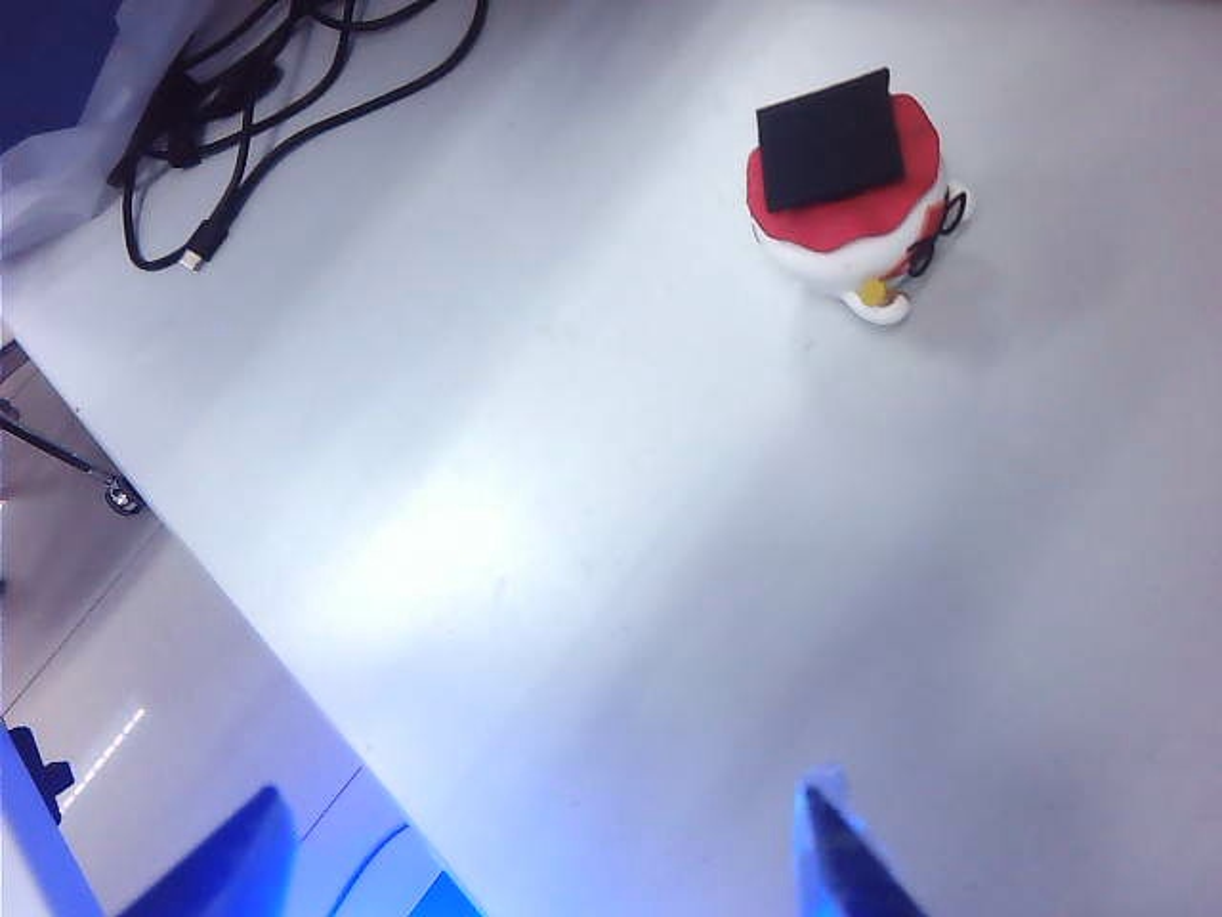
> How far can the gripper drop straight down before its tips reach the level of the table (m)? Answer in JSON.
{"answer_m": 0.146}
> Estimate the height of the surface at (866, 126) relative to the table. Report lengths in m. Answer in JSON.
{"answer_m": 0.054}
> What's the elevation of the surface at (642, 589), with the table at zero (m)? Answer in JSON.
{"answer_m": 0.000}
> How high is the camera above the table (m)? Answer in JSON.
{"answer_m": 0.237}
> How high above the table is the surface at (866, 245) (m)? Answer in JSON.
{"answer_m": 0.040}
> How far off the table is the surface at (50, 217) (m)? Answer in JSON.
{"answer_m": 0.016}
